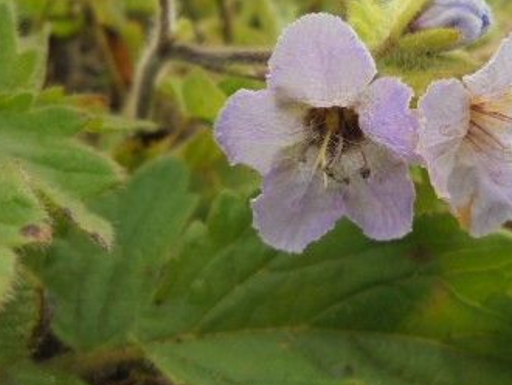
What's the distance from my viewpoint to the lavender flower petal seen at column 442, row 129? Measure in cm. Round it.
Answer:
Roughly 20 centimeters from the viewpoint.
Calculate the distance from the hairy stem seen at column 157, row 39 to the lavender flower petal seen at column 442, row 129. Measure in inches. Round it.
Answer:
Somewhere around 2 inches.
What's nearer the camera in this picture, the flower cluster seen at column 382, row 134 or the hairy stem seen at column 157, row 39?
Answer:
The flower cluster is closer.
